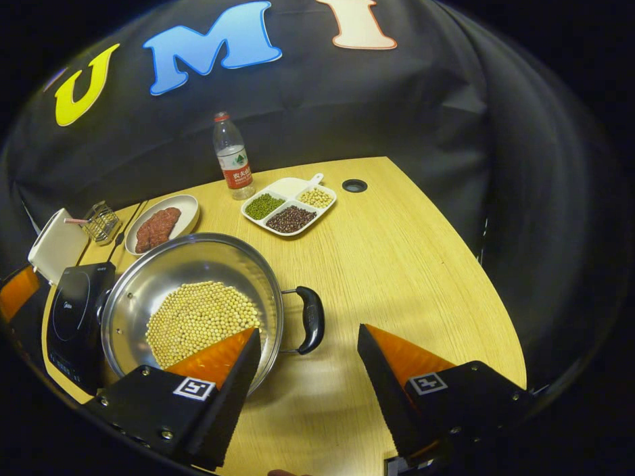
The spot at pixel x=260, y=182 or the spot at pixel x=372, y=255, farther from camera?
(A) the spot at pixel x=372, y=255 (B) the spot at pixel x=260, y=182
B
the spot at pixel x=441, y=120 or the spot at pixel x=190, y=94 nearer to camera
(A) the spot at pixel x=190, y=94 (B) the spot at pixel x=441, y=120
A
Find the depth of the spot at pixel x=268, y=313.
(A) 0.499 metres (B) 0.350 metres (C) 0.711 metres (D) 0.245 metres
D
